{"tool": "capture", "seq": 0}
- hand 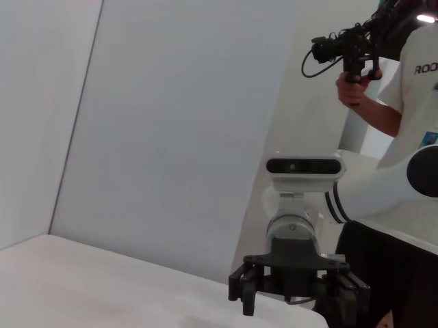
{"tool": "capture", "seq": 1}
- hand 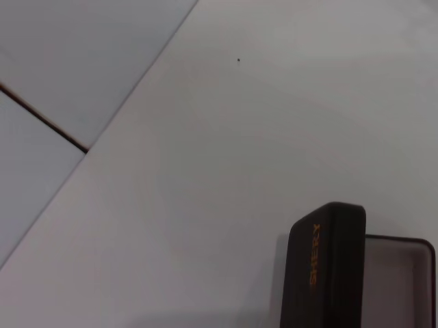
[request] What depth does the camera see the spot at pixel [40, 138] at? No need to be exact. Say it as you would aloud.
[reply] thirty-eight centimetres
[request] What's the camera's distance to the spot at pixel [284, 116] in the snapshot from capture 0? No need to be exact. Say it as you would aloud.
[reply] one hundred fifty-four centimetres
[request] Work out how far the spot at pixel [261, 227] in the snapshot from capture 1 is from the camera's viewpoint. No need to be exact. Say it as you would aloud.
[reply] thirty-seven centimetres
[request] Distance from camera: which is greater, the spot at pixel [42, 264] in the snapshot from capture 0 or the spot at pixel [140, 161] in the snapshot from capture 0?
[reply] the spot at pixel [140, 161] in the snapshot from capture 0
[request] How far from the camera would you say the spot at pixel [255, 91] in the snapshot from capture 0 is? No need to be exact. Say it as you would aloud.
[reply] eighty-four centimetres
